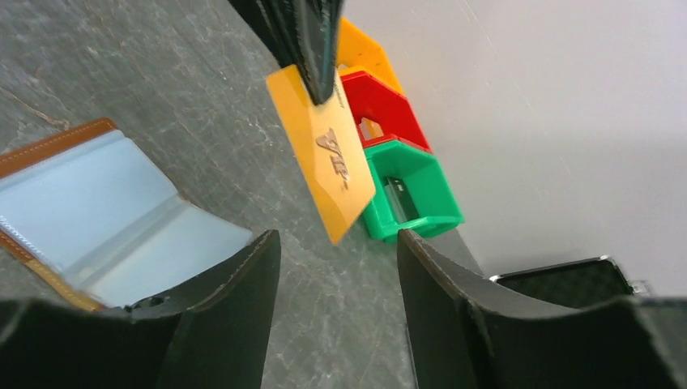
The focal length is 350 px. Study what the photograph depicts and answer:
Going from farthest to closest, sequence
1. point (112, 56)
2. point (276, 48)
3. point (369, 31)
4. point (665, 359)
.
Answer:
point (369, 31), point (112, 56), point (276, 48), point (665, 359)

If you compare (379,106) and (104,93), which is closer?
(104,93)

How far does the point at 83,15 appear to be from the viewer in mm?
289

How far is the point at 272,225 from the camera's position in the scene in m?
0.341

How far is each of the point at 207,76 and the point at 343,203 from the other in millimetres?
272

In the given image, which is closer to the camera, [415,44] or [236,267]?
[236,267]

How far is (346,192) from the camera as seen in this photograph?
184 mm

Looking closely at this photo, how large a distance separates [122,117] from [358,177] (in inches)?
8.03

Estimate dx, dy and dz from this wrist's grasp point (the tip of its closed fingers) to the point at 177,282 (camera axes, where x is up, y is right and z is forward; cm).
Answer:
(-3.7, -10.1, 6.7)

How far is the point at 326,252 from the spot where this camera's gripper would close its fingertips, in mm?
238

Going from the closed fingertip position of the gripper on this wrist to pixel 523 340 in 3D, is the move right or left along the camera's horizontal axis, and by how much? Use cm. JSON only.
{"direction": "right", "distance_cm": 2.6}

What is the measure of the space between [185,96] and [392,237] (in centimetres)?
29.6

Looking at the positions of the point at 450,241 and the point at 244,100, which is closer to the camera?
the point at 244,100

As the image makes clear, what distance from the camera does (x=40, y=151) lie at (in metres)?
0.213

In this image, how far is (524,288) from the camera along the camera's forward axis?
61.0 centimetres

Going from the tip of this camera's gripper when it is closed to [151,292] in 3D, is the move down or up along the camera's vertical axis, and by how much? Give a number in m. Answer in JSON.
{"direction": "down", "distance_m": 0.040}

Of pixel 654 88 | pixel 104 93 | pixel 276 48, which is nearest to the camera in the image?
pixel 276 48

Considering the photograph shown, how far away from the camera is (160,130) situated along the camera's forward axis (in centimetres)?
29.3

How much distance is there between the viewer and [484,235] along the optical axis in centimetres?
72.0

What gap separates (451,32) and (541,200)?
355 millimetres

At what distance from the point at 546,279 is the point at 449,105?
1.188 ft

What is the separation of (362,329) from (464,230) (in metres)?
0.441

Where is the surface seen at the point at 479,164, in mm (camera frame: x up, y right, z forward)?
(63, 270, 687)

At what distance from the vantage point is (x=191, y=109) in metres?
0.331

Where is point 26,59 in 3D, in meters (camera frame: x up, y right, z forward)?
(0.093, -0.216, 0.238)

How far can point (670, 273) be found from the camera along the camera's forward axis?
59.0 centimetres

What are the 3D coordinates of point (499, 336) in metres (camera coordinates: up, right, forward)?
(-0.022, 0.025, 0.054)
